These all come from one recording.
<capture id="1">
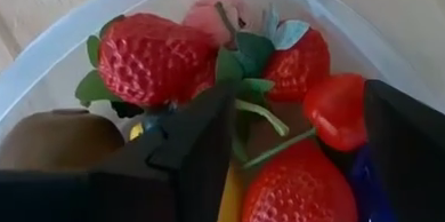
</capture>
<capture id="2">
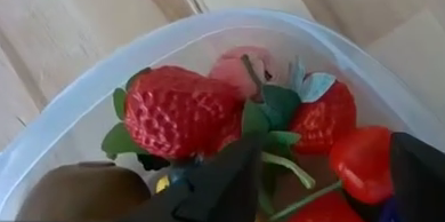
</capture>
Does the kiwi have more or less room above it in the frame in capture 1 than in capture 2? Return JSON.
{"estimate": "less"}
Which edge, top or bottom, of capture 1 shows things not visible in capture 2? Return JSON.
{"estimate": "bottom"}
